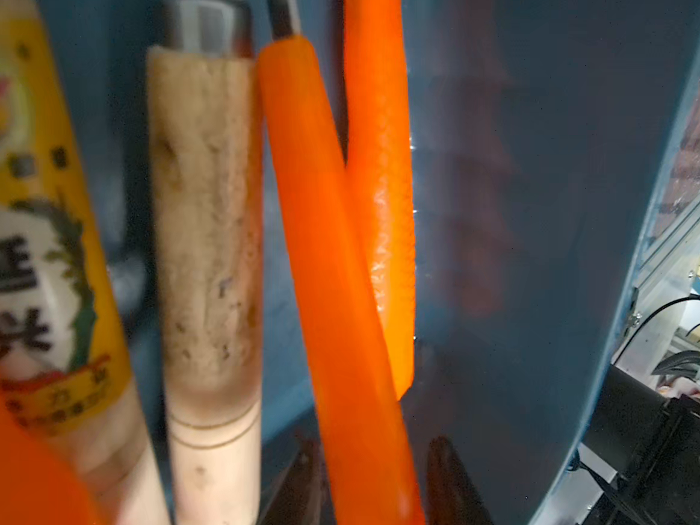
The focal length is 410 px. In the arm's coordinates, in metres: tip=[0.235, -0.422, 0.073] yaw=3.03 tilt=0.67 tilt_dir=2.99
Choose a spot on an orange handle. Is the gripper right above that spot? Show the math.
Orange handle: pixel (373, 26)
Going straight down, the gripper lands at: (276, 332)
Offset right in the image ≈ 0.031 m
Offset up in the image ≈ 0.083 m
Image right, in the arm's axes = (cos(yaw), sin(yaw)) = (cos(3.03), sin(3.03)) = (-0.994, 0.111)
Image up, in the arm's axes = (-sin(yaw), cos(yaw)) = (-0.111, -0.994)
Move = offset right × image right + offset up × image up = 0.031 × (-0.994, 0.111) + 0.083 × (-0.111, -0.994) = (-0.040, -0.079) m
New position = tip + move = (0.235, -0.422) + (-0.040, -0.079) = (0.195, -0.501) m
Distance to move = √((-0.040)² + (-0.079)²) = 0.089 m
Lined up (within 0.02 m)? 0.089 ≥ 0.02, so no
